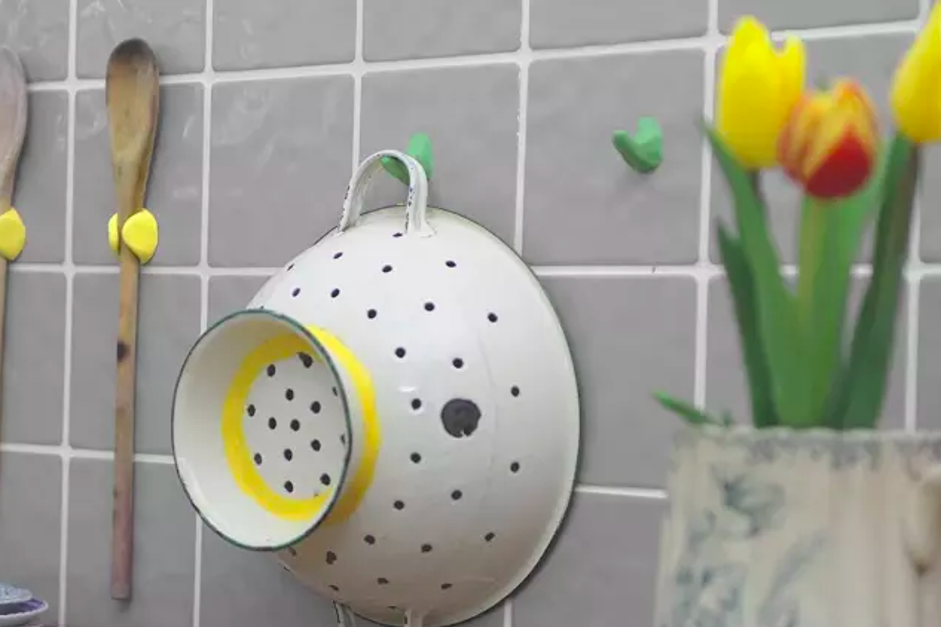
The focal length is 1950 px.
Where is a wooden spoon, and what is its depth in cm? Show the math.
Pixel: (128, 195)
Opposite edges: (124, 596), (133, 39)
Size in the image = sqrt((133 - 124)^2 + (596 - 39)^2) = 557 px
Real size ≈ 31.3 cm
Depth = focal length * real size / size in the image = 1950 * 31.3 / 557 = 109.6 cm
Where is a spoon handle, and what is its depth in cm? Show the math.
Pixel: (124, 428)
Opposite edges: (121, 598), (124, 217)
Size in the image = sqrt((124 - 121)^2 + (598 - 217)^2) = 381 px
Real size ≈ 21.4 cm
Depth = focal length * real size / size in the image = 1950 * 21.4 / 381 = 109.5 cm
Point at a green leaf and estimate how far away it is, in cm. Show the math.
Pixel: (769, 294)
Opposite edges: (706, 125), (802, 425)
Size in the image = sqrt((802 - 706)^2 + (425 - 125)^2) = 315 px
Real size ≈ 12.3 cm
Depth = focal length * real size / size in the image = 1950 * 12.3 / 315 = 76.1 cm
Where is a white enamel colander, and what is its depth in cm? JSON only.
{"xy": [387, 419], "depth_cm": 92.3}
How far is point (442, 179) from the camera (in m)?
1.021
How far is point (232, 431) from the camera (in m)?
0.980
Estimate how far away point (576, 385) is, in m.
0.982
